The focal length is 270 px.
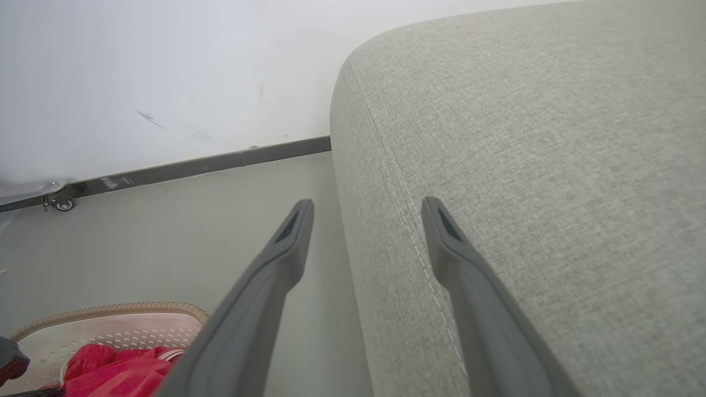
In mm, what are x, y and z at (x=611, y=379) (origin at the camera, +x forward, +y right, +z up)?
(83, 84, -52)

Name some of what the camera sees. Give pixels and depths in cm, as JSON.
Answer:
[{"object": "small caster", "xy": [63, 205], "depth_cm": 68.6}, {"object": "white wall", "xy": [166, 66], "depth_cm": 55.2}, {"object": "dark skirting strip", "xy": [220, 162], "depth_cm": 74.1}]

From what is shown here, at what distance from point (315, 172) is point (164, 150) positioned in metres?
0.398

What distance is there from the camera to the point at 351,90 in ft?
0.904

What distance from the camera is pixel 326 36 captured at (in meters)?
0.562

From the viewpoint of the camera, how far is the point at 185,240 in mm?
607

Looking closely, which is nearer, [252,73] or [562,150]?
[562,150]

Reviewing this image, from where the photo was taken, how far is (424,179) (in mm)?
159

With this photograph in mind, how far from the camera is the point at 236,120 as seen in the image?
667mm

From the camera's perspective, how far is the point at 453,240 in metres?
0.088

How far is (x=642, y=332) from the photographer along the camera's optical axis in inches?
3.35

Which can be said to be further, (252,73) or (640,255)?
(252,73)

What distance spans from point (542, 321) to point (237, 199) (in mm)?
693

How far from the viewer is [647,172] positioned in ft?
0.370

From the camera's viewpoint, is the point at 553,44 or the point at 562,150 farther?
the point at 553,44

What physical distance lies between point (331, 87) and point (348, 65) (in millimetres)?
368

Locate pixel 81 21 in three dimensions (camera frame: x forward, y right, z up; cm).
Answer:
(46.7, -51.6, 37.4)

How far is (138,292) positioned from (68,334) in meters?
0.186
